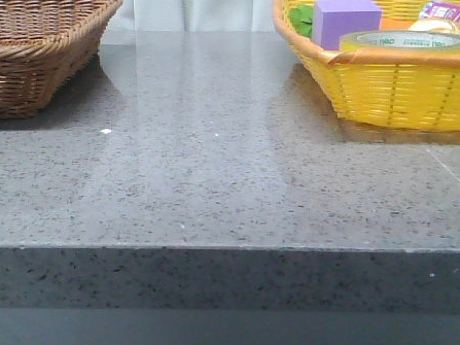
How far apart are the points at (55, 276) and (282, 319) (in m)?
0.130
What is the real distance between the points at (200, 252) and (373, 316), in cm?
11.5
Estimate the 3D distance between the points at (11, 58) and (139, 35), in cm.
50.2
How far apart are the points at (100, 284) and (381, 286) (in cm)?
14.3
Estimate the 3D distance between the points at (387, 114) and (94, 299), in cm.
24.8
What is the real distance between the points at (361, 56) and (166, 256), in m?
0.190
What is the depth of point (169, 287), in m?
0.259
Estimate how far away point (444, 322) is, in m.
0.291
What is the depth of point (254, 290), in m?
0.259
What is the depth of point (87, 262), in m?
0.254
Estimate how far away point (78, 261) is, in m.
0.254
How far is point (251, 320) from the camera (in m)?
0.291
